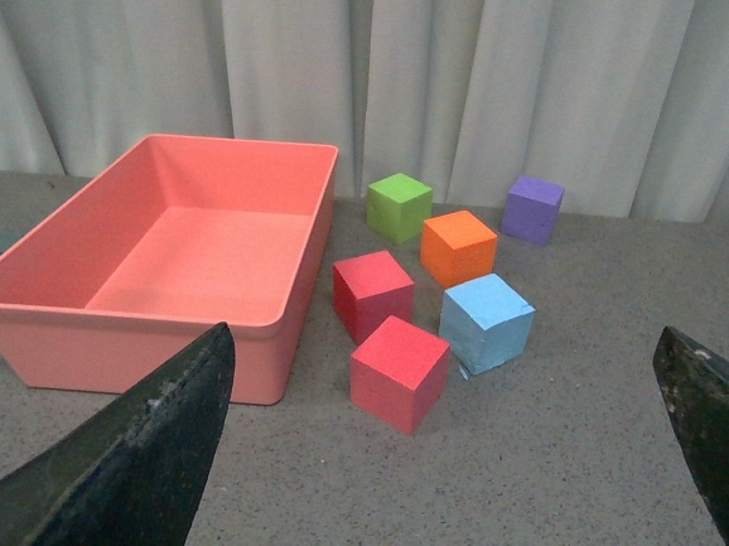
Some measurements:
- 0.2 m forward along the gripper axis — would that still leave it short of the orange cube at (458, 249)? Reply YES or NO.
- YES.
- Do I correct left or right to get aligned with the orange cube at (458, 249)?
- Hmm, right.
